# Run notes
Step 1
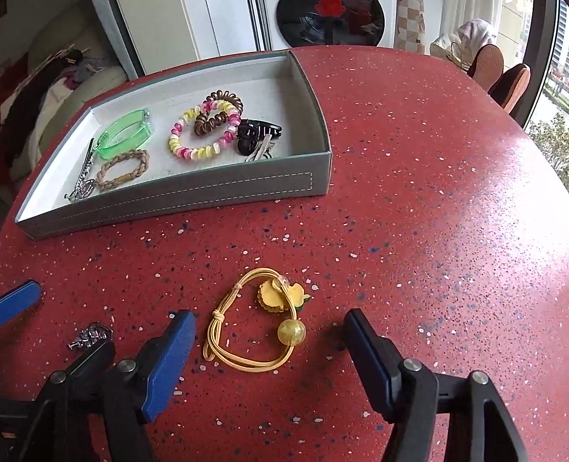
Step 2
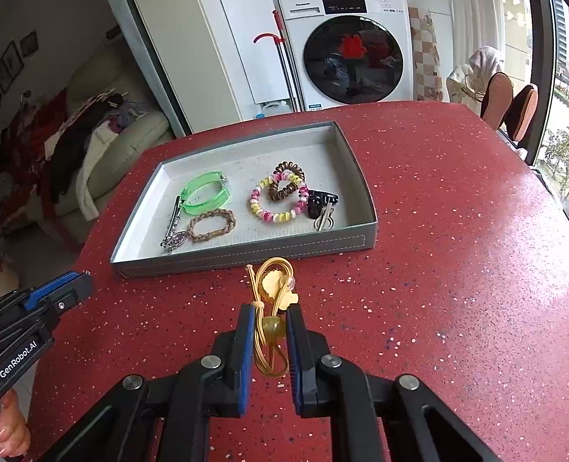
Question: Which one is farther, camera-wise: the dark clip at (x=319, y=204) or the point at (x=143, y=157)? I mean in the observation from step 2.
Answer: point at (x=143, y=157)

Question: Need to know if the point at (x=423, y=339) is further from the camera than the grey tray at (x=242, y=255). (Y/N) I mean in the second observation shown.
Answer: N

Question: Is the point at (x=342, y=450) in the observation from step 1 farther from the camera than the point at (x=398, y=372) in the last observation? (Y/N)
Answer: N

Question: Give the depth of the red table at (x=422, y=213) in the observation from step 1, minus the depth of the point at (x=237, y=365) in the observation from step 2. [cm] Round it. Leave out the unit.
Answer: 8

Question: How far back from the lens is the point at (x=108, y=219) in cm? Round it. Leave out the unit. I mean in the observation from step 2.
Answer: 38

